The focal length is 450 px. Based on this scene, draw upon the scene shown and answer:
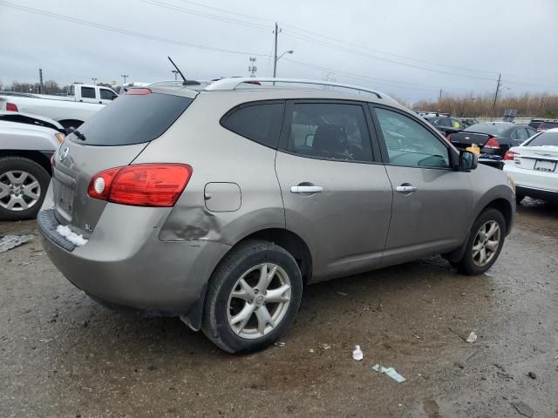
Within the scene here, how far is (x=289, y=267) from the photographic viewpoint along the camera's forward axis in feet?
9.81

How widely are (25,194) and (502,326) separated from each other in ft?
18.1

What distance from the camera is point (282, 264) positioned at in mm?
2945

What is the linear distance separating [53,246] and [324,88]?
7.27 feet

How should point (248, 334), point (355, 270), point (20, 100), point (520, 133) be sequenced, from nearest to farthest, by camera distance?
point (248, 334)
point (355, 270)
point (20, 100)
point (520, 133)

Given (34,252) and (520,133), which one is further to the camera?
(520,133)

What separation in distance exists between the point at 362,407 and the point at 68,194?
86.1 inches

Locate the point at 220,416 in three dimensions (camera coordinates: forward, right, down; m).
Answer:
(2.41, -0.31, 1.10)

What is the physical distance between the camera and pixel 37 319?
3322mm

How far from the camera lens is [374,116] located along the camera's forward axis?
362 cm

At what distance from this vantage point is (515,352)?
3254 millimetres

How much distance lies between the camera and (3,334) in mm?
3070

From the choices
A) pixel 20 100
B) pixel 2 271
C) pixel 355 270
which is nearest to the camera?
pixel 355 270

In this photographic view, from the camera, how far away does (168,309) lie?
102 inches

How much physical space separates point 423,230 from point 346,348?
1307 millimetres

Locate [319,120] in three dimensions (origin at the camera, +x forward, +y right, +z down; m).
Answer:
(3.31, 0.30, -0.65)

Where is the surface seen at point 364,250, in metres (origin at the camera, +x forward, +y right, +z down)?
(3.48, 0.65, 0.32)

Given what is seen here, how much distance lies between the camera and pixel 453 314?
381cm

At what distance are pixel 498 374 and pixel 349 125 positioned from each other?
2007 millimetres

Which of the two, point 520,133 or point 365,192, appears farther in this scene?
point 520,133

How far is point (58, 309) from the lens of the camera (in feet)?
11.4

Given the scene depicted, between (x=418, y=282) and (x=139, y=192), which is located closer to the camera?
(x=139, y=192)

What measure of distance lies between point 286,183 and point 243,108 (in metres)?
0.56
